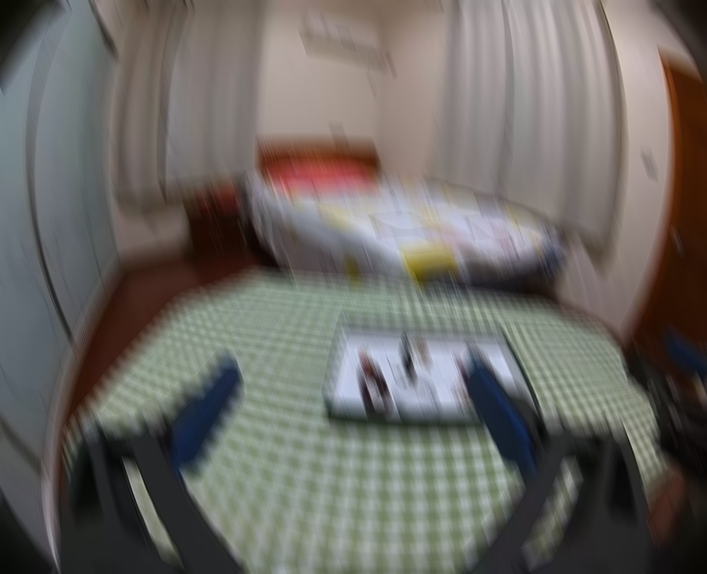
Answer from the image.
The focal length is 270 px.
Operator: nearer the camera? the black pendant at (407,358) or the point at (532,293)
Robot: black pendant at (407,358)
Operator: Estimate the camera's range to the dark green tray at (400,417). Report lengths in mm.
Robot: 336
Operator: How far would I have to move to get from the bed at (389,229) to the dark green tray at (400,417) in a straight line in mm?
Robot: 768
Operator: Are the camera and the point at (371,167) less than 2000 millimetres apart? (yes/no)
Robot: No
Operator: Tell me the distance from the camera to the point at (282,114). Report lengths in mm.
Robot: 2223
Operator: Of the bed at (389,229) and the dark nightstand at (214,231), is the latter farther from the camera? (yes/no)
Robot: Yes
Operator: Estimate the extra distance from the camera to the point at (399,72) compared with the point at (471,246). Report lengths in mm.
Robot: 1289
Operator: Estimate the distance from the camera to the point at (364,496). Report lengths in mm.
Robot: 250
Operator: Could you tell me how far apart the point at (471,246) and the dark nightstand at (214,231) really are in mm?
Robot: 1918
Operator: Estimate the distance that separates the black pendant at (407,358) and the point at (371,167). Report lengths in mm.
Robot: 2859
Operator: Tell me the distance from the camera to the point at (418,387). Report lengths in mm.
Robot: 411
